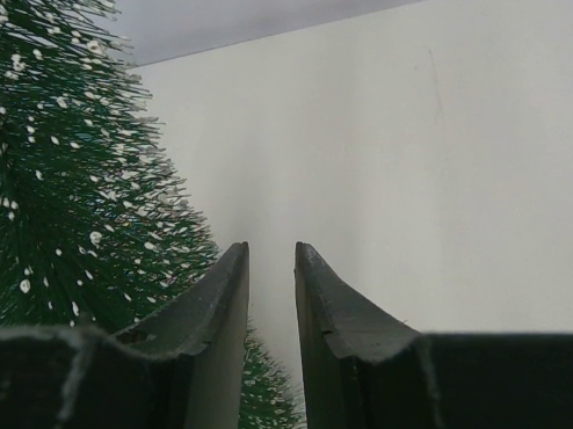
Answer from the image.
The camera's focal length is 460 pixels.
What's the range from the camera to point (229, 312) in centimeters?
Along the camera's viewing axis, point (229, 312) is 9.2 cm out.

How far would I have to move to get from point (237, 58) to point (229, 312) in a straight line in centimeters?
The straight-line distance between point (237, 58) and point (229, 312) is 57.5 cm.

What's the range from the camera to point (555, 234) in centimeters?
The camera sees point (555, 234) at a depth of 37.4 cm.

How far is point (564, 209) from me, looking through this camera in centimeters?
Looking through the camera, point (564, 209) is about 38.3 cm away.

